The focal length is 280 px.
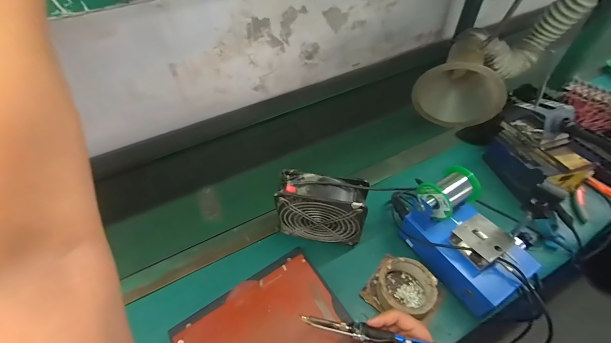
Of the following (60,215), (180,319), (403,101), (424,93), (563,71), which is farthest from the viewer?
(563,71)

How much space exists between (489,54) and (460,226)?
0.50 m

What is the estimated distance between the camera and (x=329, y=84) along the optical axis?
0.82 m

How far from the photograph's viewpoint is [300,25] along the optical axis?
2.636ft

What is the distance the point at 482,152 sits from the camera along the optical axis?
0.64m

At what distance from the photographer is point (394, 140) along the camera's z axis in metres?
0.79

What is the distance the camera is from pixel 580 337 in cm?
129.6

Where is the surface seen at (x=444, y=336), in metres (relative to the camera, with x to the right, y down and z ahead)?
(0.220, 0.261, 0.446)

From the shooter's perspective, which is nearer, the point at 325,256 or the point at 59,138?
the point at 59,138

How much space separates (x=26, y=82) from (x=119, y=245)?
44.1cm

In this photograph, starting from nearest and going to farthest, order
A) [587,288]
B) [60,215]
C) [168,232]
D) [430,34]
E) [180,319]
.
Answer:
[60,215] < [180,319] < [168,232] < [430,34] < [587,288]

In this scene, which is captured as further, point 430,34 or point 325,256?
point 430,34

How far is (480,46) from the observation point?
2.090ft

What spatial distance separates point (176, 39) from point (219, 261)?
0.53 meters

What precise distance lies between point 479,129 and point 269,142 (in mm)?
586

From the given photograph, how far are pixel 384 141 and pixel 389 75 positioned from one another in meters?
0.18

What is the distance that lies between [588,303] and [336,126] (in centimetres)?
138.0

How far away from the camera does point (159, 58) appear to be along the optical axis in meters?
0.69

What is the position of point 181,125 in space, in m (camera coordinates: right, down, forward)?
(-0.353, -0.131, 0.801)

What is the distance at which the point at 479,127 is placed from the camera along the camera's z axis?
63.2 centimetres

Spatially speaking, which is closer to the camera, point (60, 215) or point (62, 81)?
point (60, 215)

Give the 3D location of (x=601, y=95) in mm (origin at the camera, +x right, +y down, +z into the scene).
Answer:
(760, -194, 724)

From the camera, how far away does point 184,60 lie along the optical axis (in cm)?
71.6
